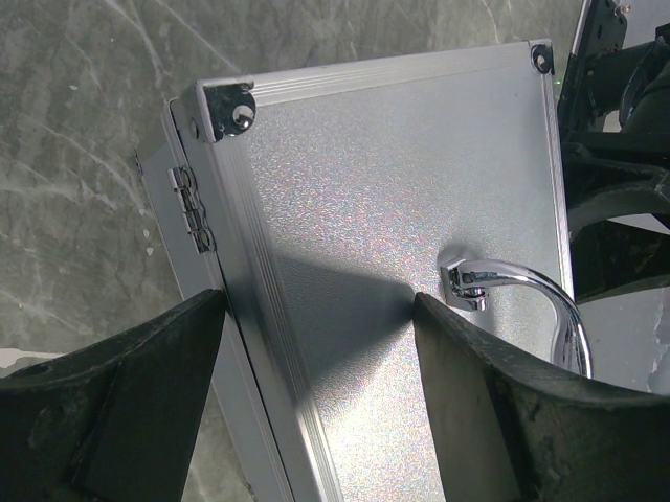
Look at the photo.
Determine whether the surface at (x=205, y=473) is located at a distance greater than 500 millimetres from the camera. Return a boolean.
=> False
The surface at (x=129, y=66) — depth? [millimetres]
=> 233 millimetres.
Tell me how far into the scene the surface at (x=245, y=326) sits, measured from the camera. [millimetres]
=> 136 millimetres.
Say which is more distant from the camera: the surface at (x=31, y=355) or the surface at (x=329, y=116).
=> The surface at (x=31, y=355).
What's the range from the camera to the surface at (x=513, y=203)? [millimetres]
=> 169 millimetres.
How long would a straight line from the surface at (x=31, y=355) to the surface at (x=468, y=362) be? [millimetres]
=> 237 millimetres.
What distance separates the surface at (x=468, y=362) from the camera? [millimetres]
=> 96 millimetres.
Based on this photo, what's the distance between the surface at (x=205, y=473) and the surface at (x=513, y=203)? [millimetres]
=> 263 millimetres.
